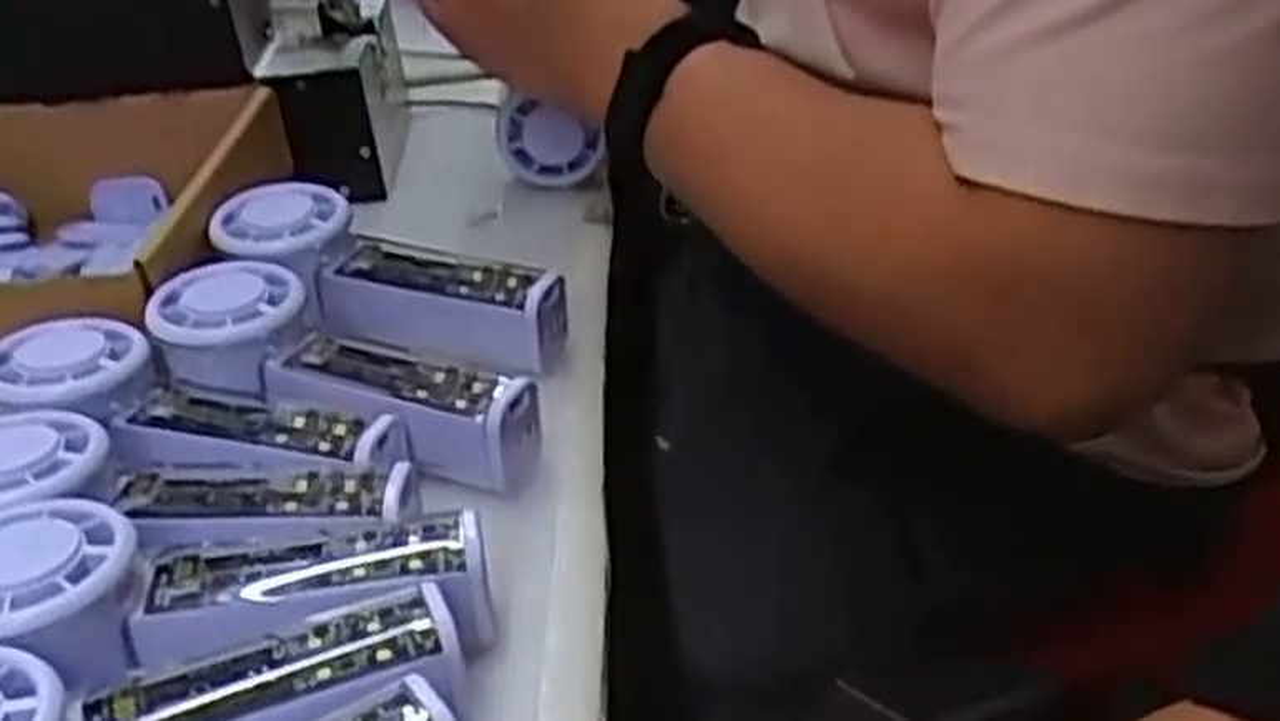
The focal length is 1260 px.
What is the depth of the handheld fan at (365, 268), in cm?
52.3
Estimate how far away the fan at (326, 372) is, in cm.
45.7
